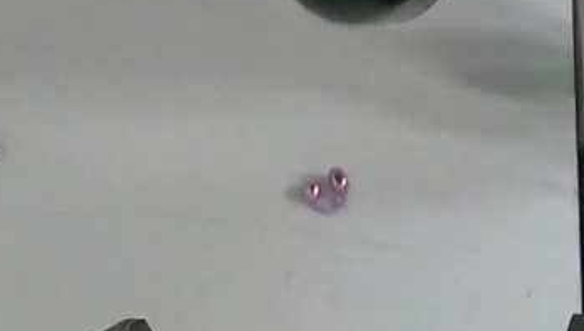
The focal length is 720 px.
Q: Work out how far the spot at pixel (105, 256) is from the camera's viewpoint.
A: 426mm
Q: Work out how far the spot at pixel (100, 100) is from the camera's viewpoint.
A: 484mm
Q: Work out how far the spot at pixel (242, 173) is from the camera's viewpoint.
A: 462mm
